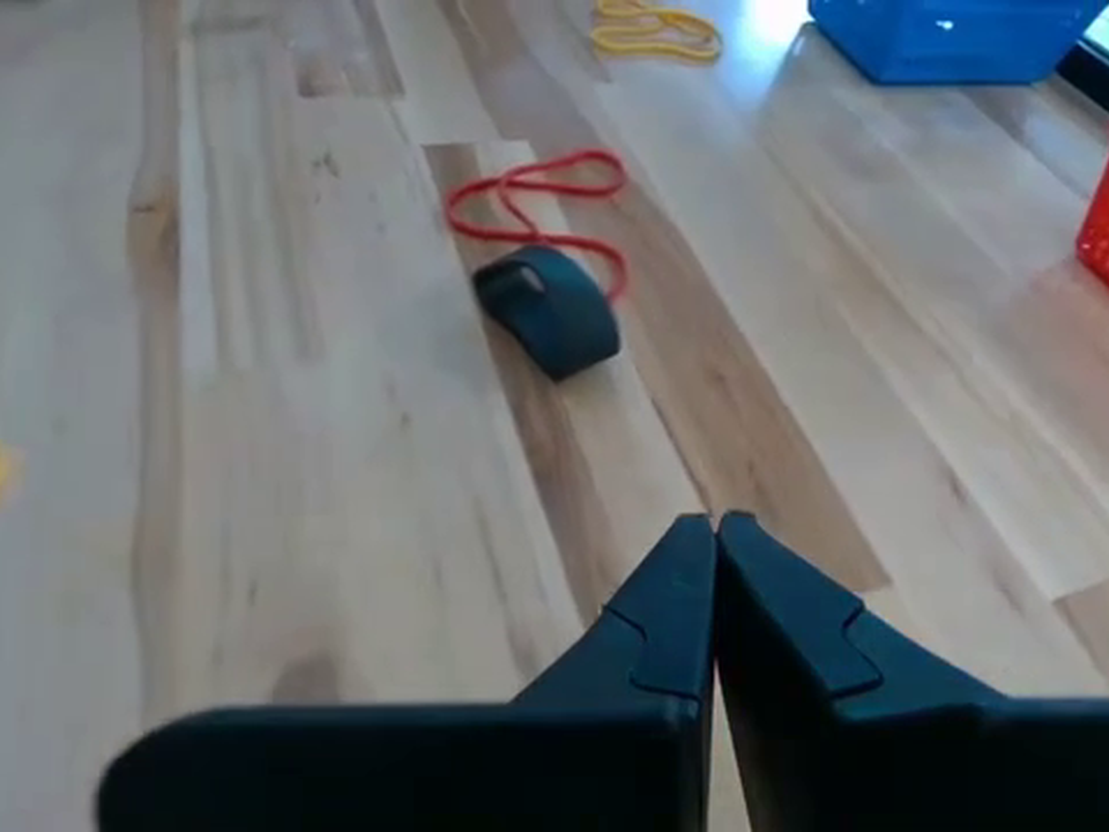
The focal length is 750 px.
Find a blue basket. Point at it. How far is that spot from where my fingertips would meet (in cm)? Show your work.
Where the fingertips would meet: pixel (723, 544), depth ≈ 10.9 cm
Blue basket: pixel (916, 42), depth ≈ 40.1 cm
Ahead = object depth - fingertip depth = 40.1 - 10.9 = 29.2 cm
Right of the fingertips ≈ 13.2 cm
Down from the fingertips ≈ -21.9 cm
Straight-line distance = sqrt(ahead^2 + right^2 + down^2) = sqrt(29.2^2 + 13.2^2 + (-21.9)^2) = 38.8 cm
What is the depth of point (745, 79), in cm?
39.6
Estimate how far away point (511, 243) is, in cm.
27.6
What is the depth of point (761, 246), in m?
0.303
